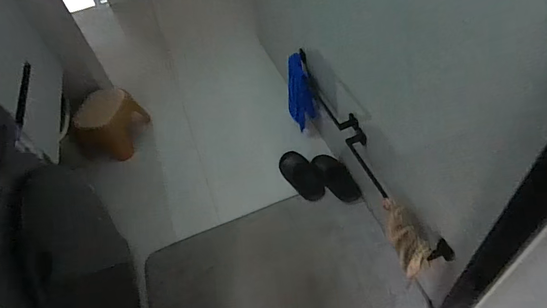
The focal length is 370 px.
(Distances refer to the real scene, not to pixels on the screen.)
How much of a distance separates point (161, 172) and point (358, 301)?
3.169ft

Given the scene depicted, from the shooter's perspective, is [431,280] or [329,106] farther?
[329,106]

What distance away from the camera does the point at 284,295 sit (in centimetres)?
120.7

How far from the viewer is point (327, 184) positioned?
143.0 centimetres

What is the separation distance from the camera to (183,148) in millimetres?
1735

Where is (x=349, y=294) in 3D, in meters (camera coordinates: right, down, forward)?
(0.243, 0.453, 1.187)

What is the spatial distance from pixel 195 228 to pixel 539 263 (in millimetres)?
1102

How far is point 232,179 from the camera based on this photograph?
5.161 ft

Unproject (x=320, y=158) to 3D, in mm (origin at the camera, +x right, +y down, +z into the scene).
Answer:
(190, 19, 1494)

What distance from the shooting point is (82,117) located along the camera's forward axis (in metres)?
1.575

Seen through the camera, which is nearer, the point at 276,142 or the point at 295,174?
the point at 295,174

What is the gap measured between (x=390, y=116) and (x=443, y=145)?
0.867ft

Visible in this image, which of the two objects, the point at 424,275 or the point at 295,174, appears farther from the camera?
the point at 295,174

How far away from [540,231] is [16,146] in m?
1.082

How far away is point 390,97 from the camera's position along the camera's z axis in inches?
41.81

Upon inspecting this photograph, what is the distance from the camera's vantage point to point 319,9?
4.319ft

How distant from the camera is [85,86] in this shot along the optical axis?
1.643m

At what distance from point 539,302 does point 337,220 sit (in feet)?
2.303

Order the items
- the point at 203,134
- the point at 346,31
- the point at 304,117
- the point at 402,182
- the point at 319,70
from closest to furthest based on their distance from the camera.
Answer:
the point at 402,182 → the point at 346,31 → the point at 319,70 → the point at 304,117 → the point at 203,134

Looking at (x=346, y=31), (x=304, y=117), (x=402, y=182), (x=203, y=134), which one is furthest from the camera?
(x=203, y=134)

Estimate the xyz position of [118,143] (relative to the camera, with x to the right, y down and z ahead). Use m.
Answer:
(-0.690, -0.047, 1.647)

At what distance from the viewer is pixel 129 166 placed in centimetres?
171.6

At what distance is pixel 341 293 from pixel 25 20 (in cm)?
152.0
